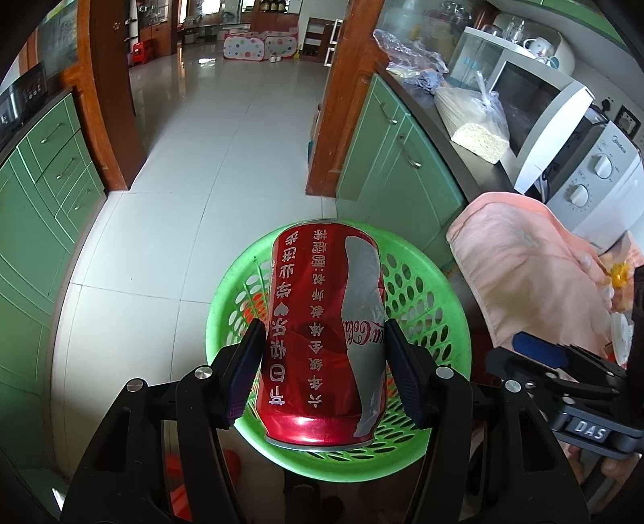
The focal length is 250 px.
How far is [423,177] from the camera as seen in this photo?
44.7cm

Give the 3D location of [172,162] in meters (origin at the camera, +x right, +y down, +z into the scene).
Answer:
(-0.931, -0.601, 1.228)

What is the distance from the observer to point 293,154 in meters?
1.431

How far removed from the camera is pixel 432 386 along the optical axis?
70 millimetres

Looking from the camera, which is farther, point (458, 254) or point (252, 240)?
point (252, 240)

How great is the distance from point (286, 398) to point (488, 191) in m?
0.370

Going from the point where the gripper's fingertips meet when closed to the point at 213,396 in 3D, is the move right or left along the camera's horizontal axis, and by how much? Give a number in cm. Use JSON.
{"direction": "left", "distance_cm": 3.6}

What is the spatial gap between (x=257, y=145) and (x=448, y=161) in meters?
1.361

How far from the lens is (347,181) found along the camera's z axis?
3.360 ft

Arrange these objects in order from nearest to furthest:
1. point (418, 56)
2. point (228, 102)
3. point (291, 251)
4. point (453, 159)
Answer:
point (291, 251) < point (453, 159) < point (418, 56) < point (228, 102)

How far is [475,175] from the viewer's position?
31.7 cm

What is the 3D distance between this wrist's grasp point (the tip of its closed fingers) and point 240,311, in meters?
0.139

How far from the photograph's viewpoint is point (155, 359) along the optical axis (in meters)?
0.708

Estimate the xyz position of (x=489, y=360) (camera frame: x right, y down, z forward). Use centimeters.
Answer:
(10.5, 6.3, 12.3)

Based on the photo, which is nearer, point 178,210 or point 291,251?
point 291,251

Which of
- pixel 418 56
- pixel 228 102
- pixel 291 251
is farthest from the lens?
pixel 228 102

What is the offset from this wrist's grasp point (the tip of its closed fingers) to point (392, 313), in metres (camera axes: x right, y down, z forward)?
(0.098, 0.042, 0.214)

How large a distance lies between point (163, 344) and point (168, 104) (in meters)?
2.149

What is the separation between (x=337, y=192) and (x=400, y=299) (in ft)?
3.147

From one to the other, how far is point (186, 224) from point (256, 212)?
1.140 ft

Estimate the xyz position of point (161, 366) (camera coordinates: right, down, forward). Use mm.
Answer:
(-597, 386, 703)

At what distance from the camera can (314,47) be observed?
2847 mm

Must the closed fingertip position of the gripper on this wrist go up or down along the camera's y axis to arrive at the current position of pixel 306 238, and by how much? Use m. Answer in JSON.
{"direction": "up", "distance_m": 0.046}

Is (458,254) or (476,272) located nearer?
(476,272)

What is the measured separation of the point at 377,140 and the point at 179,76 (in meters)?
3.080

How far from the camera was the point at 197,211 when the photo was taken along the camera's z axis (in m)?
1.083

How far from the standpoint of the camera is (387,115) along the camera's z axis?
606 mm
